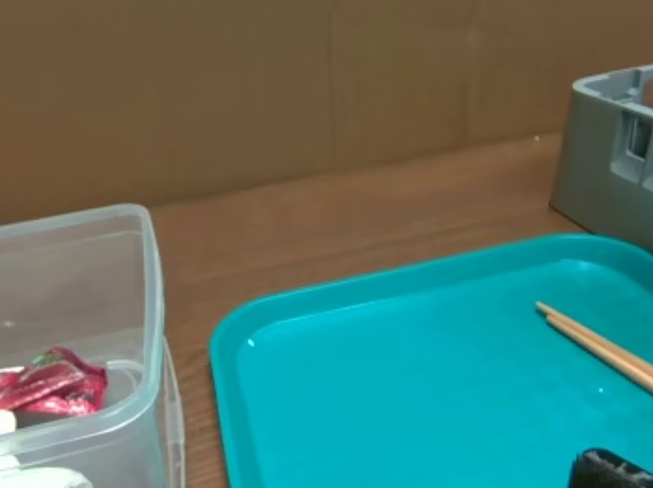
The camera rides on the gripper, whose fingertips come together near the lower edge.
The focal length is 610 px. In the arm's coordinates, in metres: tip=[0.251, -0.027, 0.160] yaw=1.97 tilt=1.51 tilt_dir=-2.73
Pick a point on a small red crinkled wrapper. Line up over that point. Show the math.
Small red crinkled wrapper: at (56, 386)
Going straight down, the gripper lands: below the image
Error right in the image ~ -0.137 m
Error up in the image ~ 0.186 m
Image right, in the arm's axes = (cos(yaw), sin(yaw)) = (cos(1.97), sin(1.97)) = (-0.389, 0.921)
Image up, in the arm's axes = (-sin(yaw), cos(yaw)) = (-0.921, -0.389)
Move = error right * image right + error up * image up = -0.137 * (-0.389, 0.921) + 0.186 * (-0.921, -0.389) = (-0.118, -0.199) m
New position = tip + move = (0.251, -0.027) + (-0.118, -0.199) = (0.133, -0.226) m
Distance to move = sqrt((-0.118)**2 + (-0.199)**2) = 0.231 m
Lined up before the move (within 0.02 m)? 0.231 >= 0.02, so no
